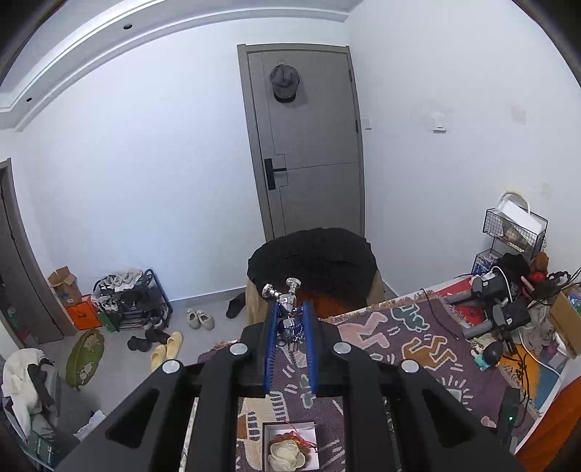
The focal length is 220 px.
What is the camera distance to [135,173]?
132.3 centimetres

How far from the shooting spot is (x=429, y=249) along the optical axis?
1.172 m

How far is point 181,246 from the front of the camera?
166.8 centimetres

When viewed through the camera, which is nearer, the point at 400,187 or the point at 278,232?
the point at 400,187

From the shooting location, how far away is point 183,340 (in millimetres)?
1524

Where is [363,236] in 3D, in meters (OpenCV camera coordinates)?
(0.687, -0.114, 2.025)

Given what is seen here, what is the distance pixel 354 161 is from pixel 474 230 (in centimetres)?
115.6

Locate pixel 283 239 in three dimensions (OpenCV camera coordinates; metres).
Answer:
(-0.026, -0.033, 0.843)

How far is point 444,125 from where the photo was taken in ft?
2.593

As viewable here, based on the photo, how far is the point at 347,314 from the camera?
662 mm

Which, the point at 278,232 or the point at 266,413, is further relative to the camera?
the point at 278,232

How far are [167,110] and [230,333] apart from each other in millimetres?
1742

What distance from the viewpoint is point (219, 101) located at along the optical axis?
4.173ft

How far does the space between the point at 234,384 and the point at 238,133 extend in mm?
1645

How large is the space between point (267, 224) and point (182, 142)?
92.5 cm

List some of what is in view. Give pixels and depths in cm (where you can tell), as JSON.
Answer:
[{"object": "small figurine", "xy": [488, 354]}, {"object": "open white jewelry box", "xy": [291, 445]}, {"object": "shoe rack", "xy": [131, 301], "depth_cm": 152.4}, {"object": "shiny metal pendant", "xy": [287, 303], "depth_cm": 12.7}, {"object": "black-covered chair", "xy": [312, 265], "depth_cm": 79.6}, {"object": "wire rack", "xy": [514, 229]}]

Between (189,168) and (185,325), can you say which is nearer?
(189,168)

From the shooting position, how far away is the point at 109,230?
1.421m
